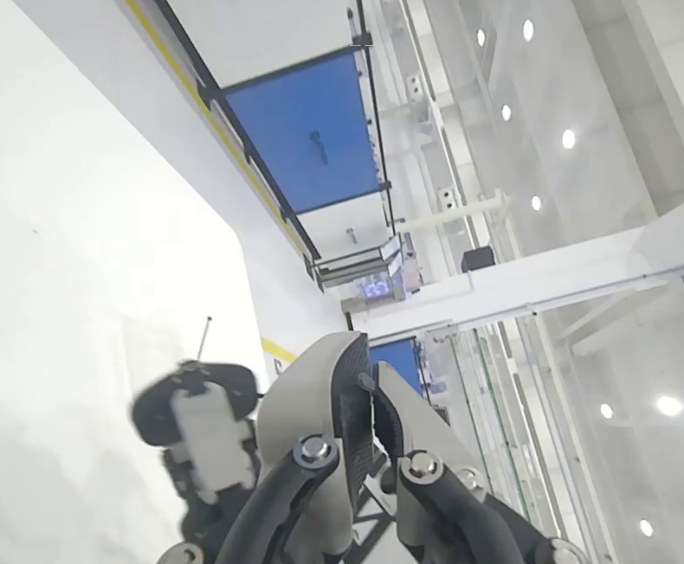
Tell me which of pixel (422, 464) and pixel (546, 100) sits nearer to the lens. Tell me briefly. Between pixel (422, 464) and pixel (546, 100), the one more in the foreground is pixel (422, 464).
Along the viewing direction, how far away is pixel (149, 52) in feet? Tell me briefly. The z-distance from the camera to pixel (149, 52) is 6.9 ft.
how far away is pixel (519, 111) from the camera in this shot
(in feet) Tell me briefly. The range from the camera to pixel (519, 111) is 16.2 ft.
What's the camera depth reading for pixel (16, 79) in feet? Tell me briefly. Relative to the camera, pixel (16, 79) sits at a depth of 1.3 ft.
